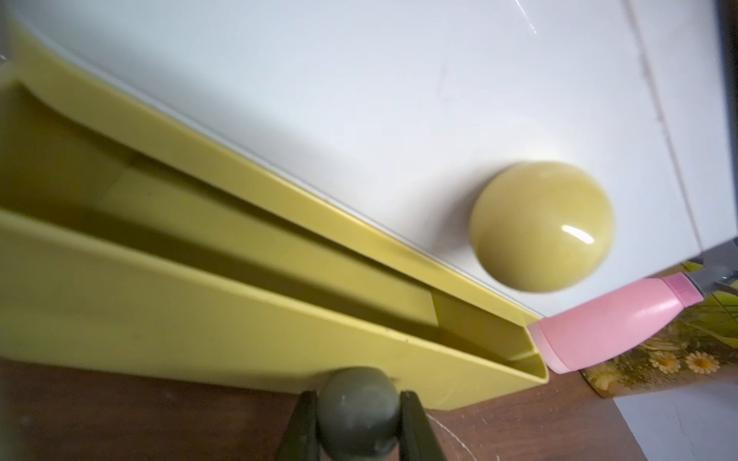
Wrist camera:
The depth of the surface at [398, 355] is 3.3 in.
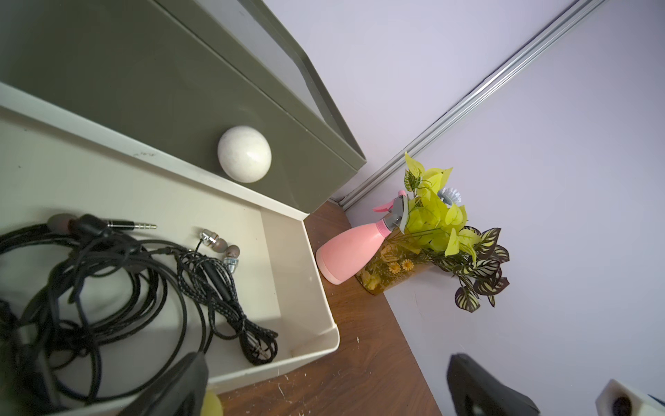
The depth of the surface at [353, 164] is 7.5 in.
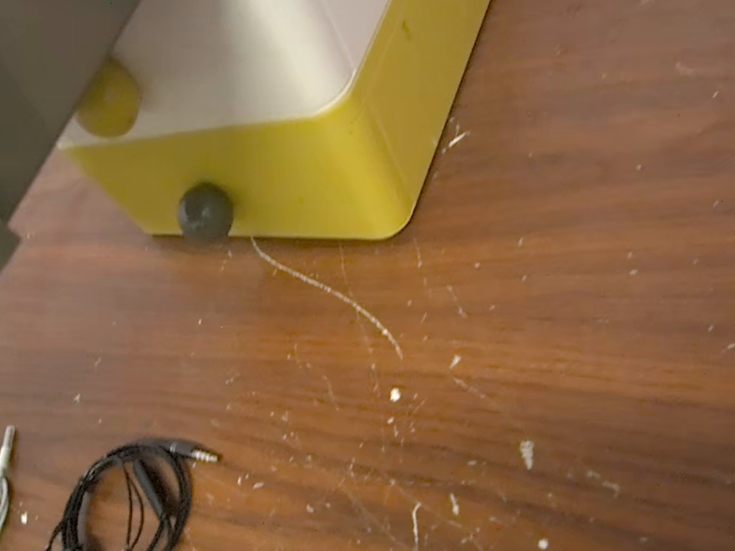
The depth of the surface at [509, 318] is 9.2 in.
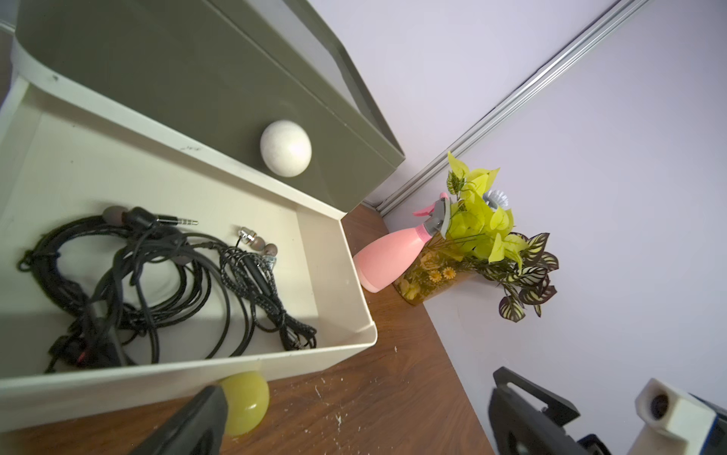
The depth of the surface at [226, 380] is 5.4 in.
